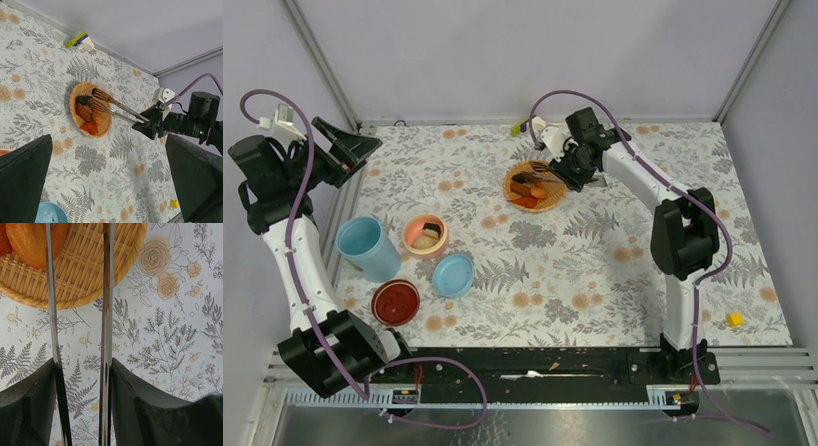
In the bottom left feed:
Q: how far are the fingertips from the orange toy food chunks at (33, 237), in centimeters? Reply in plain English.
The orange toy food chunks at (33, 237) sits 11.2 cm from the gripper's fingertips.
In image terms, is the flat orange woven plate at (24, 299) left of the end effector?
yes
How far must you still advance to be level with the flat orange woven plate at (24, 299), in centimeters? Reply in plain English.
The axial distance from the jaws to the flat orange woven plate at (24, 299) is 7.3 cm.
